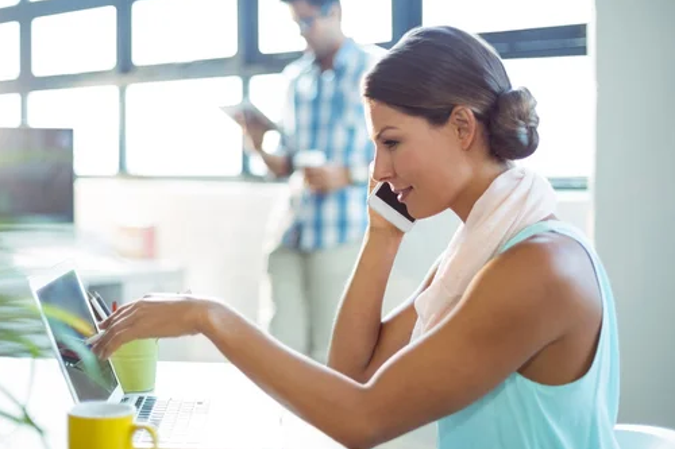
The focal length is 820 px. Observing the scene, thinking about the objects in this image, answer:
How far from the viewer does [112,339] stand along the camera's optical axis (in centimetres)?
101

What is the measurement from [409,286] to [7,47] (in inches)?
112

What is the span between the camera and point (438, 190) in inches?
48.1

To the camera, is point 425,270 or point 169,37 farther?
point 169,37

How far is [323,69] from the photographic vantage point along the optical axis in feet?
8.85

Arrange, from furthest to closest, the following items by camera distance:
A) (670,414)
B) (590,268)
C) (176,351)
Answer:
(176,351) > (670,414) > (590,268)

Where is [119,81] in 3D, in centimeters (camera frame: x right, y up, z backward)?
(-103, 68, -385)

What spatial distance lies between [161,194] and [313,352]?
118 centimetres

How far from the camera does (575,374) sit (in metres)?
1.06

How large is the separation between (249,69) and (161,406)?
94.6 inches

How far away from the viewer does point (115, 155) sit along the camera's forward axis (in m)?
3.95

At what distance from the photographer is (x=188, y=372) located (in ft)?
4.74

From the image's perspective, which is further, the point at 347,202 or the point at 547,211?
the point at 347,202

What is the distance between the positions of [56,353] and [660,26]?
173cm

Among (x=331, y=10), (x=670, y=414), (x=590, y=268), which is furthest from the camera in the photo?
(x=331, y=10)

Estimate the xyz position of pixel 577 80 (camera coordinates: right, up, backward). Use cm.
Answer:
(77, 47, -263)

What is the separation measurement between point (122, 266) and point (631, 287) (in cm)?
172

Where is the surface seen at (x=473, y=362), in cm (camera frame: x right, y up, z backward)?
(16, -16, -97)

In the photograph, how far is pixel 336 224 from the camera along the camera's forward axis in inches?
105

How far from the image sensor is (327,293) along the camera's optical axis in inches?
108

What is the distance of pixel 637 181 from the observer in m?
2.14

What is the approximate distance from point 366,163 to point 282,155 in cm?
31

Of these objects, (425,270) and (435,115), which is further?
(425,270)
